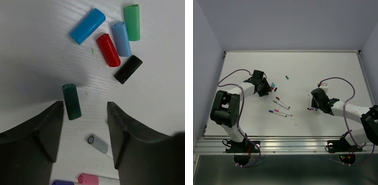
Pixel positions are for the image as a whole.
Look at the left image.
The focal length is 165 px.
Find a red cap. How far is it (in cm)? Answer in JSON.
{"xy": [108, 50], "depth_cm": 14.7}
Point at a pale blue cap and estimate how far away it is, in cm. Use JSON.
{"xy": [121, 38], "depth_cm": 14.6}
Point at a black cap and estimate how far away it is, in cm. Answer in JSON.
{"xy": [128, 69], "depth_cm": 16.5}
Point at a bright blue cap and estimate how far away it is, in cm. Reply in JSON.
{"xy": [87, 20], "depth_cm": 12.9}
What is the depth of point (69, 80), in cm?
15.2
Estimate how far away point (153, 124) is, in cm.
8.9
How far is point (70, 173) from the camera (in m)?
0.210
